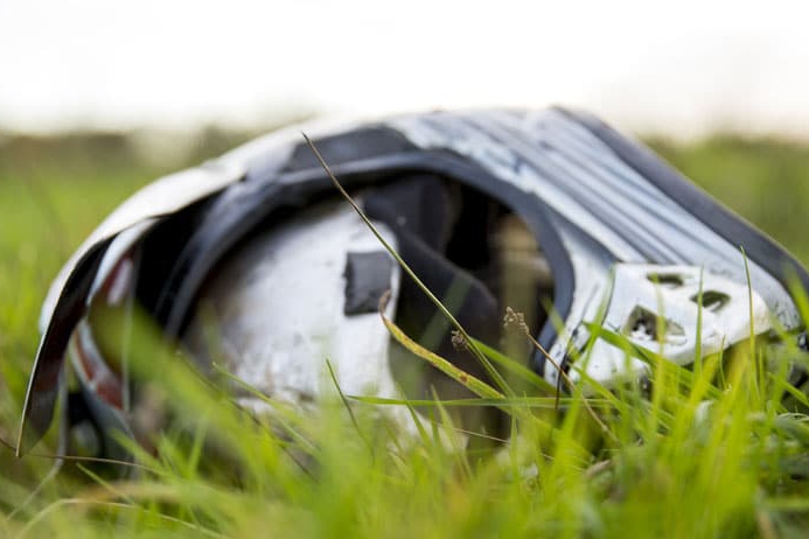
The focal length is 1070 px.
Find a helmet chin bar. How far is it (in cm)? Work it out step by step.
Pixel: (667, 320)
Endpoints: (545, 366), (760, 296)
Size in pixels = √((760 − 545)² + (366 − 296)²) = 226 px
Real size ≈ 9.1 cm
Depth = focal length × real size / size in pixels = 1070 × 9.1 / 226 = 43.1 cm
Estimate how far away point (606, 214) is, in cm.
47.4
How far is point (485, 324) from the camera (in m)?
0.475
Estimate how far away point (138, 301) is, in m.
0.517
